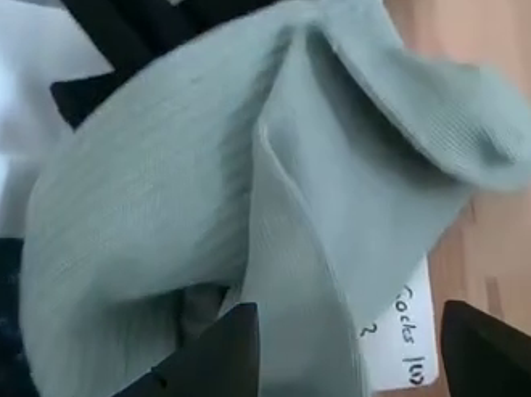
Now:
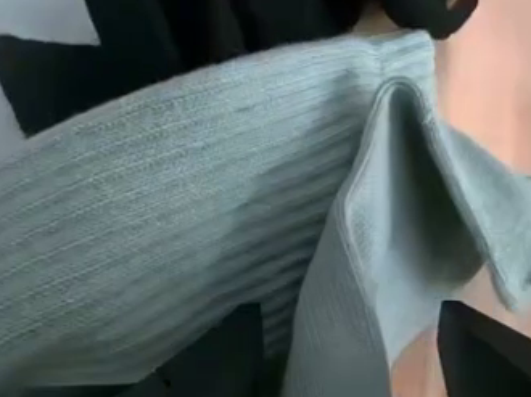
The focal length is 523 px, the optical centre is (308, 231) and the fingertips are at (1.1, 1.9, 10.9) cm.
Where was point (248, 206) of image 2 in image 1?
[221, 146]
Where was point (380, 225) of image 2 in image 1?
[312, 136]
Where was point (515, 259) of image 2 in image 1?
[449, 141]
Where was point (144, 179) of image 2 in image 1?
[136, 147]
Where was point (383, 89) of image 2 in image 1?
[297, 31]
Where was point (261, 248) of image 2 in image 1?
[239, 176]
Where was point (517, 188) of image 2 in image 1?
[442, 80]
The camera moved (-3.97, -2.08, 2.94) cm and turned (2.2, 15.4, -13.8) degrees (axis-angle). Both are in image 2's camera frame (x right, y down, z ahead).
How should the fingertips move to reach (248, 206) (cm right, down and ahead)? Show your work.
In image 1: (221, 146)
Lens distortion: small
Without the rotation = (221, 146) rotated by (-2.2, -15.4, 13.8) degrees = (92, 123)
Parallax in x = 92 - 248 = -156 px
Pixels from centre = 92 - 308 = -216 px
Depth = (focal length × move right - pixels from centre × move ahead) / parallax = (523 × (-3.97) - (-216) × 2.94) / (-156) = (-2076.31 - (-635.04)) / (-156) = -1441.27 / (-156) = 9.2 cm
Right of the camera = (x - centre x) × depth / focal length = (248 - 308) × 9.2 / 523 = -1.1 cm
Down from the camera = (y - centre y) × depth / focal length = (206 - 231) × 9.2 / 523 = -0.4 cm
Offset = (right, down, depth) - fingertips = (-1.1, -0.4, 9.2) - (1.1, 1.9, 10.9) = (-2.2, -2.3, -1.7) cm
If I closed now, would that point be between the fingertips? no
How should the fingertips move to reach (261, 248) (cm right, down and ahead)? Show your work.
In image 1: (239, 176)
Lens distortion: small
Without the rotation = (239, 176) rotated by (-2.2, -15.4, 13.8) degrees = (103, 159)
Parallax in x = 103 - 261 = -158 px
Pixels from centre = 103 - 308 = -205 px
Depth = (focal length × move right - pixels from centre × move ahead) / parallax = (523 × (-3.97) - (-205) × 2.94) / (-158) = (-2076.31 - (-602.7)) / (-158) = -1473.61 / (-158) = 9.3 cm
Right of the camera = (x - centre x) × depth / focal length = (261 - 308) × 9.3 / 523 = -0.8 cm
Down from the camera = (y - centre y) × depth / focal length = (248 - 231) × 9.3 / 523 = 0.3 cm
Offset = (right, down, depth) - fingertips = (-0.8, 0.3, 9.3) - (1.1, 1.9, 10.9) = (-1.9, -1.6, -1.6) cm
If I closed now, would that point be between the fingertips? no
